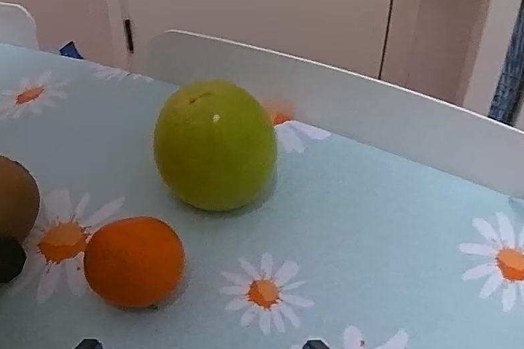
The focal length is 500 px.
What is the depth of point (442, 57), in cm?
98.1
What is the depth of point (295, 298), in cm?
18.9
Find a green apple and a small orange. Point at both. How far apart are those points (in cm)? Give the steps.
Green apple: at (216, 147), depth ≈ 19.2 cm
Small orange: at (134, 259), depth ≈ 17.1 cm
Difference across the image ≈ 5.1 cm
Depth difference = 19.2 - 17.1 = 2.1 cm
Total distance = √(difference across the image² + depth difference²) = √(5.1² + 2.1²) = 5.5 cm
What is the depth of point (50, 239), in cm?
21.6
